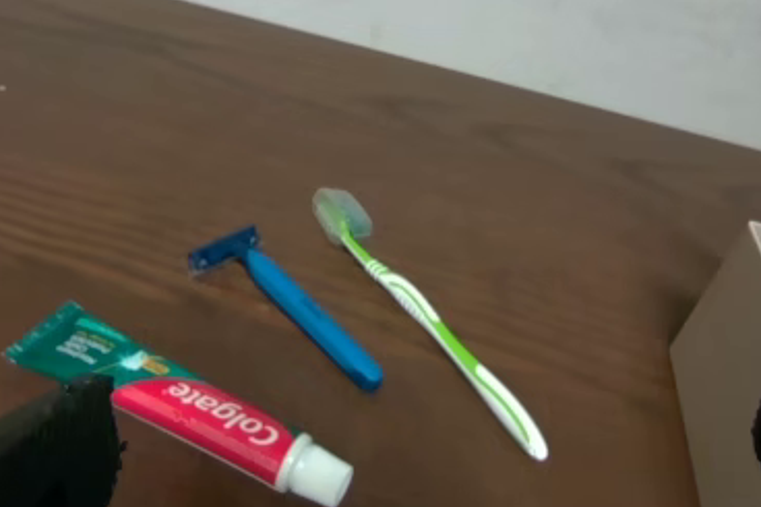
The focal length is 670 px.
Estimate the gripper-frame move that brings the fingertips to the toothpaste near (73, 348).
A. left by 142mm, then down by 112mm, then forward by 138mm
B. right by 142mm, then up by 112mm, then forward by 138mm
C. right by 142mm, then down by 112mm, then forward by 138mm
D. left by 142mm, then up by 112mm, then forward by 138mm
A
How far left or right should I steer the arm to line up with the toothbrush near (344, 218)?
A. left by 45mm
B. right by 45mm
A
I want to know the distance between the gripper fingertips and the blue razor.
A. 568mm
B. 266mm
B
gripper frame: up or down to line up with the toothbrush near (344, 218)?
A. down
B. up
A
